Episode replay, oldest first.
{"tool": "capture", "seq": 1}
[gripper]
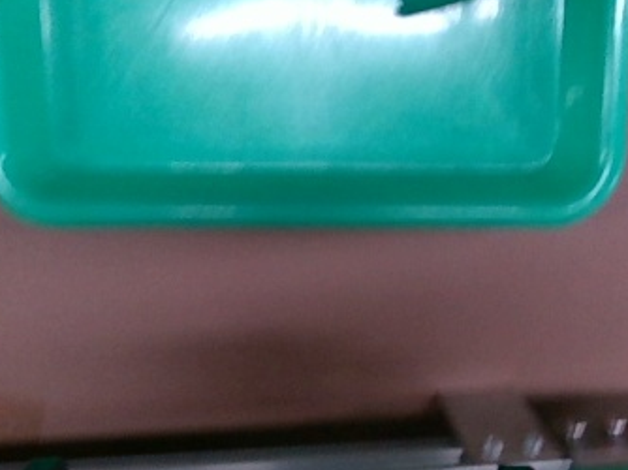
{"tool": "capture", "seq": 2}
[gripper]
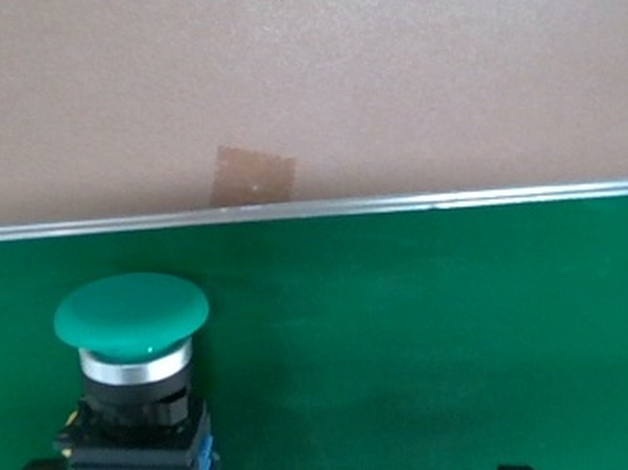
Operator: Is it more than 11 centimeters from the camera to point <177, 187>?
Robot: yep
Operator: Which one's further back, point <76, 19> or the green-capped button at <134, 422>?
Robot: point <76, 19>
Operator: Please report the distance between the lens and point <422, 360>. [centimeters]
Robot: around 21.3 centimeters
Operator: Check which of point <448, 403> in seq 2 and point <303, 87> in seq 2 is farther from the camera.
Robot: point <303, 87> in seq 2
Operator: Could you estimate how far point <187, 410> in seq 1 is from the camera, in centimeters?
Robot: around 32.5 centimeters
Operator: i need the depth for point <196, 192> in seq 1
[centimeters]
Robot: around 29.4 centimeters
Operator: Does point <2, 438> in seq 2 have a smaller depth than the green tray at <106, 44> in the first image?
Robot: yep
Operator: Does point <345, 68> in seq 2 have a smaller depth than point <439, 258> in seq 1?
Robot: yep
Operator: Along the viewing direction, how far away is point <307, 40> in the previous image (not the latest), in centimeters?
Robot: around 29.6 centimeters
